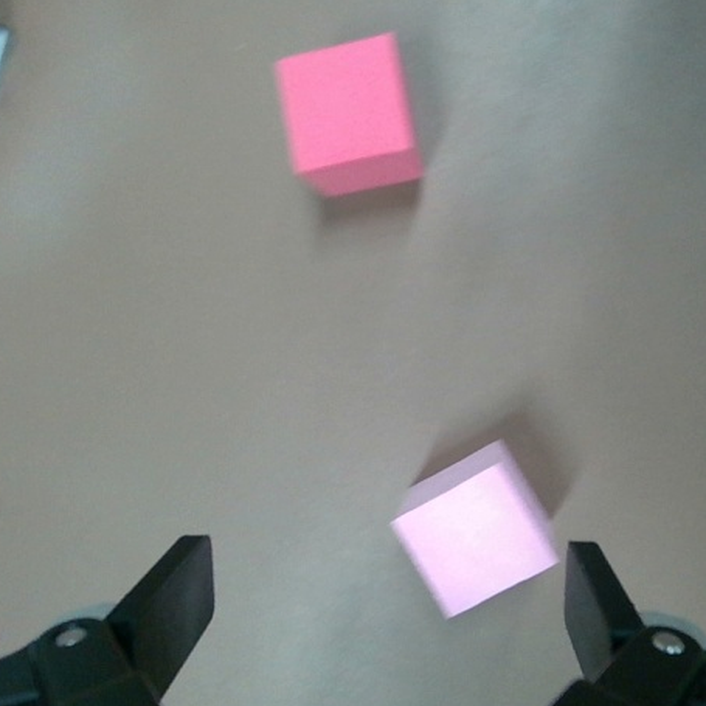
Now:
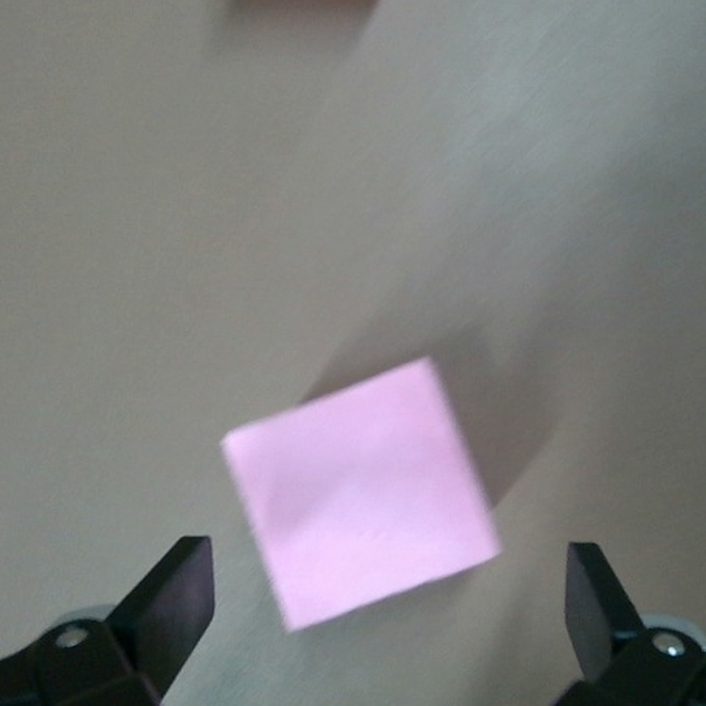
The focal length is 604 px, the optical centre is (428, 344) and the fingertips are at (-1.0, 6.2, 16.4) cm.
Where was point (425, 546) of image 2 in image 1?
[514, 564]
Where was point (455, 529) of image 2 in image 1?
[529, 553]
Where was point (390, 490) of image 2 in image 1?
[490, 536]
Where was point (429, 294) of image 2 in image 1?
[490, 391]
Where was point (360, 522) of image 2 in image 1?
[476, 555]
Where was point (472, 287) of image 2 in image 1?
[517, 382]
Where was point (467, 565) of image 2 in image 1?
[538, 572]
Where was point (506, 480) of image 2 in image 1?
[556, 504]
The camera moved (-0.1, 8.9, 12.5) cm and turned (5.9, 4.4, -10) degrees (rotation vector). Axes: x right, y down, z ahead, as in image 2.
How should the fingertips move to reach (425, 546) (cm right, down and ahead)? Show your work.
Match in image 1: (514, 564)
Lens distortion: small
Without the rotation = (514, 564) rotated by (-5.9, -4.4, 10) degrees = (424, 644)
Parallax in y = 644 − 546 = 98 px
Pixels from centre = 644 − 344 = 300 px
Depth = (focal length × move down − pixels from centre × move ahead) ÷ parallax = (604 × 8.9 − 300 × 12.5) ÷ 98 = (5375.6 − 3750) ÷ 98 = 1625.6 ÷ 98 = 16.6 cm
Right of the camera = (x − centre x) × depth ÷ focal length = (425 − 428) × 16.6 ÷ 604 = -0.1 cm
Down from the camera = (y − centre y) × depth ÷ focal length = (546 − 344) × 16.6 ÷ 604 = 5.6 cm
Offset = (right, down, depth) − fingertips = (-0.1, 5.6, 16.6) − (-1.0, 6.2, 16.4) = (0.9, -0.6, 0.2) cm
Between the fingers? yes
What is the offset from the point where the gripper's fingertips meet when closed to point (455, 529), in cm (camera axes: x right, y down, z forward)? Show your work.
Match in image 1: (529, 553)
Lens distortion: small
Without the rotation = (529, 553) rotated by (-5.9, -4.4, 10) degrees = (441, 634)
Parallax in y = 634 − 529 = 105 px
Pixels from centre = 634 − 344 = 290 px
Depth = (focal length × move down − pixels from centre × move ahead) ÷ parallax = (604 × 8.9 − 290 × 12.5) ÷ 105 = (5375.6 − 3625) ÷ 105 = 1750.6 ÷ 105 = 16.7 cm
Right of the camera = (x − centre x) × depth ÷ focal length = (455 − 428) × 16.7 ÷ 604 = 0.7 cm
Down from the camera = (y − centre y) × depth ÷ focal length = (529 − 344) × 16.7 ÷ 604 = 5.1 cm
Offset = (right, down, depth) − fingertips = (0.7, 5.1, 16.7) − (-1.0, 6.2, 16.4) = (1.7, -1.1, 0.3) cm
Between the fingers? yes
